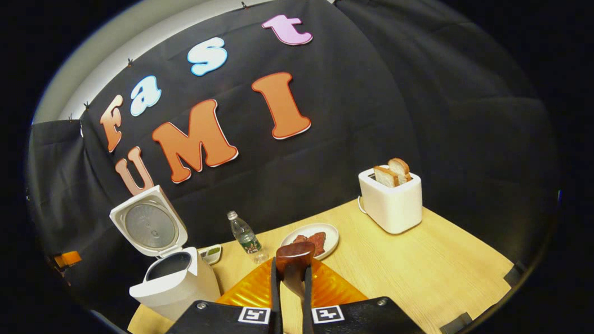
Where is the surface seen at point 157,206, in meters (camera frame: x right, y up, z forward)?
(-0.416, -0.126, 0.408)

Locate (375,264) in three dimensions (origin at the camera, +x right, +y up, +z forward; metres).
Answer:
(0.195, -0.262, 0.348)

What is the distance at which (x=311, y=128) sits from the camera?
2.268ft

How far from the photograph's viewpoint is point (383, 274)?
1.001 ft

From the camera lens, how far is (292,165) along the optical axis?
28.24 inches

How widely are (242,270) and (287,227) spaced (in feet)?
0.948

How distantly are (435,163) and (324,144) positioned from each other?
1.647ft

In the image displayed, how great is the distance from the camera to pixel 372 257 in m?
0.376

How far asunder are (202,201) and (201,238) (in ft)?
0.817

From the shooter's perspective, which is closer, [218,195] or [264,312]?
[264,312]

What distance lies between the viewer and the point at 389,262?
333mm

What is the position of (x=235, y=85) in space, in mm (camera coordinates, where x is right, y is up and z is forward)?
(-240, 377, 629)

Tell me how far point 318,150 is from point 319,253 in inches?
17.09

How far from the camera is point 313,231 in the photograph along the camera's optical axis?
59.7 centimetres

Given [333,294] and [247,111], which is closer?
[333,294]

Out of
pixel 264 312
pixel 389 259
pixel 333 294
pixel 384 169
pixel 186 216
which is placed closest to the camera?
pixel 264 312

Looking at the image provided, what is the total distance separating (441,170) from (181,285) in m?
0.959

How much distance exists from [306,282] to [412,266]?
1.180 feet

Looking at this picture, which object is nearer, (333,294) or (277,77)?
(333,294)

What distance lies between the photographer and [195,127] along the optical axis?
0.643 meters

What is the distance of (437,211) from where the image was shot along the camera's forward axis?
0.641m

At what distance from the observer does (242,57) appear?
1.980 feet

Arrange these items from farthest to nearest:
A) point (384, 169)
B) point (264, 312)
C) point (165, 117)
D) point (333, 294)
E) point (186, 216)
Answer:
point (186, 216) → point (165, 117) → point (384, 169) → point (333, 294) → point (264, 312)
